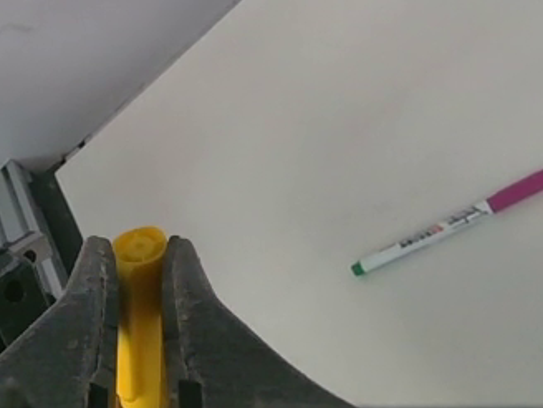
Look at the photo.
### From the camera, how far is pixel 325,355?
50.9cm

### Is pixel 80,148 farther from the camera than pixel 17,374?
Yes

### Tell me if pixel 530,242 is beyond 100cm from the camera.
No

